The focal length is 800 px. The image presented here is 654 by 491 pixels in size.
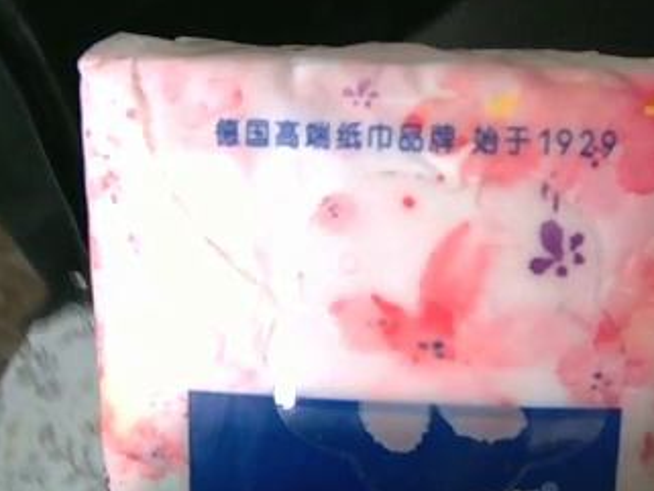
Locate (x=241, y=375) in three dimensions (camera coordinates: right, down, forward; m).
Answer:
(-0.007, 0.010, 0.061)

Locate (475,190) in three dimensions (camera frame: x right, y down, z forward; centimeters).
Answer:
(1.1, -0.4, 6.0)

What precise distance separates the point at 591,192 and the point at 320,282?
2.2 centimetres

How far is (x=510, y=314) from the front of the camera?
0.061 m

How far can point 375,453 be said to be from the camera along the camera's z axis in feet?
0.201

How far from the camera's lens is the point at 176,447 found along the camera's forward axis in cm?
6.3

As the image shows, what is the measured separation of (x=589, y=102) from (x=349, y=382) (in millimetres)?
28

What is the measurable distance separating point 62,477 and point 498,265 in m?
0.584

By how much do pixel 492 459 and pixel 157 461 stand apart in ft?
0.086

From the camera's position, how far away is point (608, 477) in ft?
0.201

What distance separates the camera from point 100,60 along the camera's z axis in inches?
2.44

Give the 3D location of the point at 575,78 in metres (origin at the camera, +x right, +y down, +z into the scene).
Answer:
(0.019, -0.013, 0.059)

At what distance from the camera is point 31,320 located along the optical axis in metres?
0.679

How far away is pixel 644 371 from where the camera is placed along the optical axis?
6.1 centimetres

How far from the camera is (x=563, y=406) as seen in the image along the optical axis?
0.200ft

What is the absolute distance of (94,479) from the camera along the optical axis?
1.847 feet
